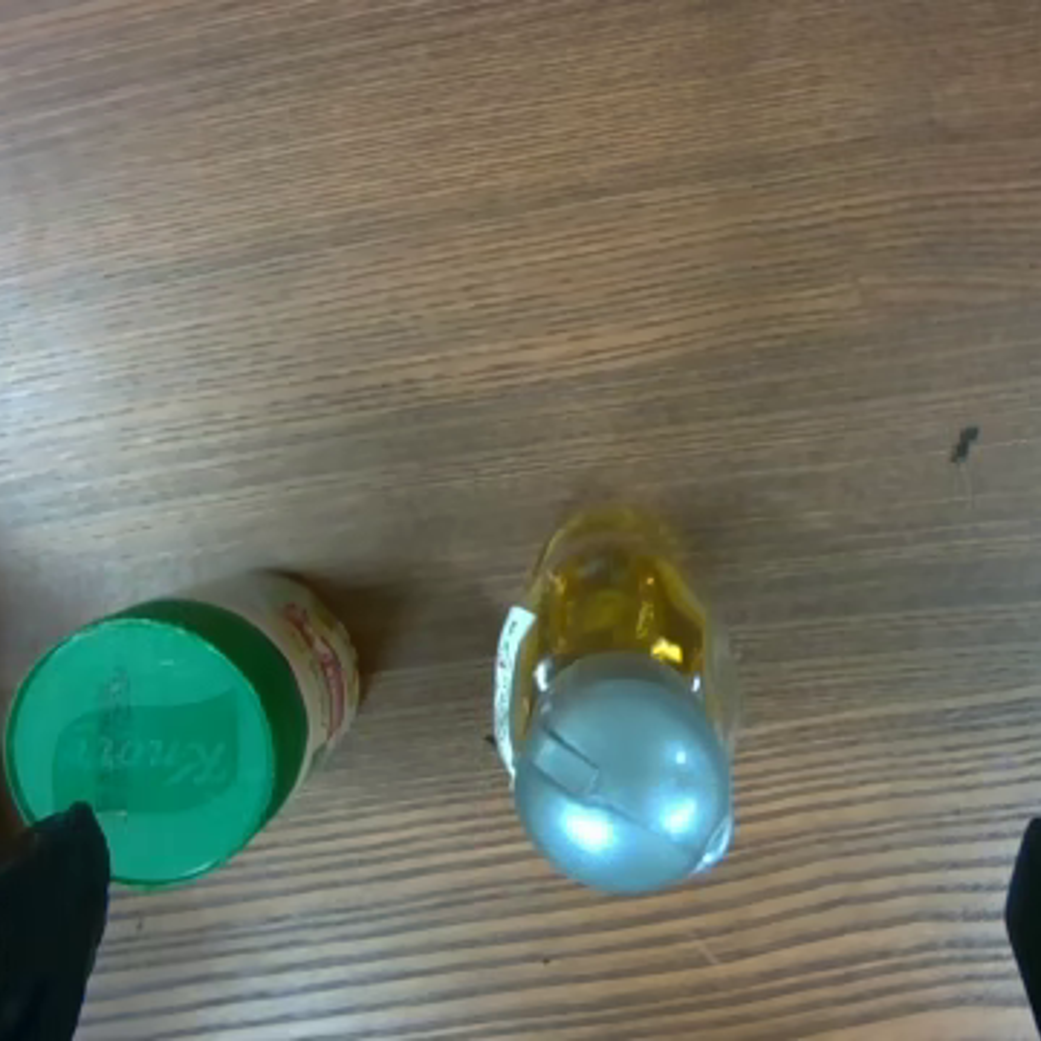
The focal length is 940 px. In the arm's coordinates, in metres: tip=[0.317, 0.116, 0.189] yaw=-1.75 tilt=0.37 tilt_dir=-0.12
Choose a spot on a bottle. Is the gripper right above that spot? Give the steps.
Bottle: at (614, 666)
Where the gripper would land: (563, 752)
Error right in the image ≈ 0.007 m
Error up in the image ≈ 0.010 m
Image right, in the arm's axes = (cos(yaw), sin(yaw)) = (cos(-1.75), sin(-1.75)) = (-0.178, -0.984)
Image up, in the arm's axes = (-sin(yaw), cos(yaw)) = (0.984, -0.178)
Move = error right × image right + error up × image up = 0.007 × (-0.178, -0.984) + 0.010 × (0.984, -0.178) = (0.009, -0.009) m
Target = tip + move = (0.317, 0.116) + (0.009, -0.009) = (0.326, 0.107) m
Distance to move = √(0.009² + (-0.009)²) = 0.013 m
Lined up (within 0.02 m)? 0.013 < 0.02, so yes
